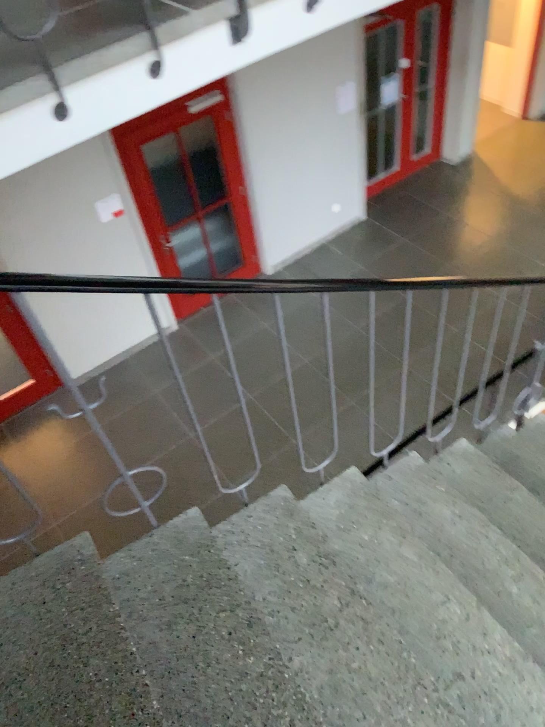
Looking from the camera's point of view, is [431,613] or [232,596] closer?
[232,596]

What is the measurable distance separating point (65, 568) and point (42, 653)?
20cm

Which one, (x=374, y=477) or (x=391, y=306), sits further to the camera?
(x=374, y=477)

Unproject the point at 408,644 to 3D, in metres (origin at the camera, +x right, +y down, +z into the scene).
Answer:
(0.38, 0.80, 1.67)

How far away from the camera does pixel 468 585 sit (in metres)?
1.98

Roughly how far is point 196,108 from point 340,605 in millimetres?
1538

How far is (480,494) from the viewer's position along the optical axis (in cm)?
235

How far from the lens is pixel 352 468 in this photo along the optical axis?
6.94ft

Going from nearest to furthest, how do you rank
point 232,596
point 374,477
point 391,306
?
1. point 232,596
2. point 391,306
3. point 374,477

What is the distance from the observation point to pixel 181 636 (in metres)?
1.50

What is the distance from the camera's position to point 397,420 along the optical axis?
6.80 feet

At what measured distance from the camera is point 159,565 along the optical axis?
1.64 meters

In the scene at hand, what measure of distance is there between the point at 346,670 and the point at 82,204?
4356mm

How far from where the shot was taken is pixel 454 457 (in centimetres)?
249

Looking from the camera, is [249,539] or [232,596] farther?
[249,539]

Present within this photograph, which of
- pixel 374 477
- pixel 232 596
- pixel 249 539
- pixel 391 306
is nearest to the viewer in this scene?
pixel 232 596

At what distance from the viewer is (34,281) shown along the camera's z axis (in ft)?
3.65

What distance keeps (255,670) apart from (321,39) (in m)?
1.83

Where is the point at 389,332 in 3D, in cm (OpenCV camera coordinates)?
(35, -7, 180)

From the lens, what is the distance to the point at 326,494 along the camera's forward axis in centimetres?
206

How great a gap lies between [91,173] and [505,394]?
3.72 meters

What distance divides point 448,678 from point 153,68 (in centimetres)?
185

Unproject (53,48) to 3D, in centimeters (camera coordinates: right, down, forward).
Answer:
(-56, -79, 154)
